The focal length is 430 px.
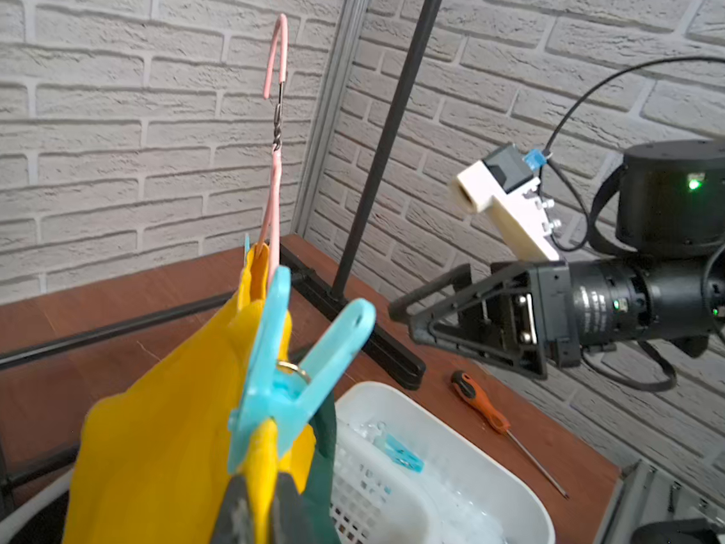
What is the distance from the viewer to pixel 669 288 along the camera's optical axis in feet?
1.133

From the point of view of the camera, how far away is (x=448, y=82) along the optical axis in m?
0.811

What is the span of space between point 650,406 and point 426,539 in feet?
1.688

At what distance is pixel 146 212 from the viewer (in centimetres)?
71.7

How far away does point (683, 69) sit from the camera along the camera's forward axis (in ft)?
2.135

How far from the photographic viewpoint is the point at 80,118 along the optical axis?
0.550m

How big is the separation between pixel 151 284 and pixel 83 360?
0.189 m

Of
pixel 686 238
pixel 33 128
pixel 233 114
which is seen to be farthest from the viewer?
pixel 233 114

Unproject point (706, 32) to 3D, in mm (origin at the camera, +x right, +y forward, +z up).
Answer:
(410, 630, 282)

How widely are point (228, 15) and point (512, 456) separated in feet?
2.526

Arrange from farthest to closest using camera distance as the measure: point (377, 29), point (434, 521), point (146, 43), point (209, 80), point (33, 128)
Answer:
point (377, 29), point (209, 80), point (146, 43), point (33, 128), point (434, 521)

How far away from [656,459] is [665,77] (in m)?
0.511

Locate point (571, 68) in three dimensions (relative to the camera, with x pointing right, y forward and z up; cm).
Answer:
(29.6, 71.0, 28.6)

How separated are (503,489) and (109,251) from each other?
0.677m

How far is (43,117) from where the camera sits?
1.671 ft

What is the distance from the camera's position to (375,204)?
95.4cm

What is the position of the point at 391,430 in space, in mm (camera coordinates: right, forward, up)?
(30, 611, -195)

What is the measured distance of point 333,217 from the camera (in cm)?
102.7

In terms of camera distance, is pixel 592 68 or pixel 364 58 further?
pixel 364 58

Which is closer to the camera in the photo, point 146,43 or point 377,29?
point 146,43

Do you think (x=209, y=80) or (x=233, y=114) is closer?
(x=209, y=80)

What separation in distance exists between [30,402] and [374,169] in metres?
0.568

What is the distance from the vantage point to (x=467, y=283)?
1.153 feet
